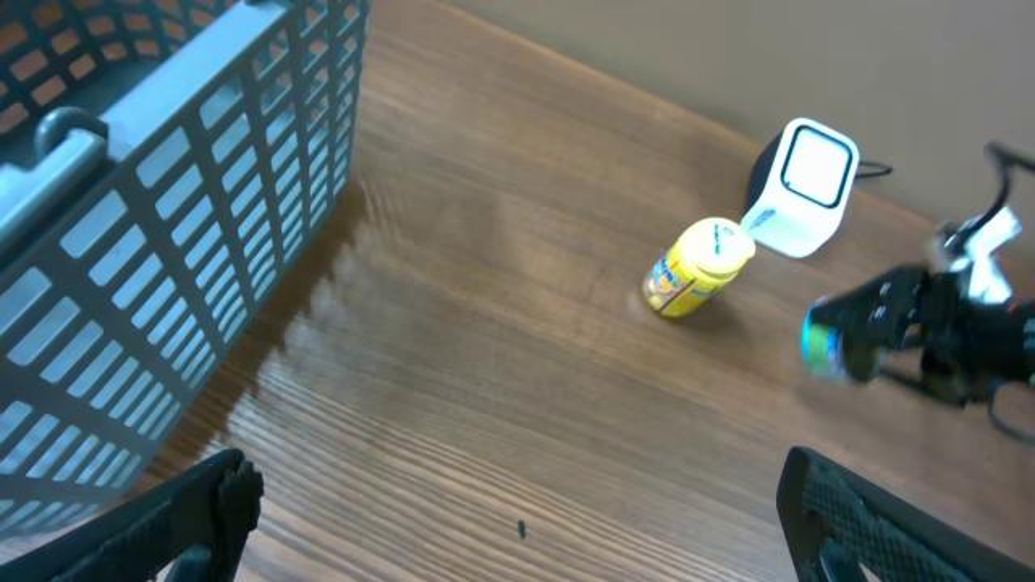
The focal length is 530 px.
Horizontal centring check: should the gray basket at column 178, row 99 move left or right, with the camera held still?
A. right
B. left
A. right
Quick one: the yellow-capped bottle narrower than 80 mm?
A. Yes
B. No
A. Yes
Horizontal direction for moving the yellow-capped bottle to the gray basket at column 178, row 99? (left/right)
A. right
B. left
B. left
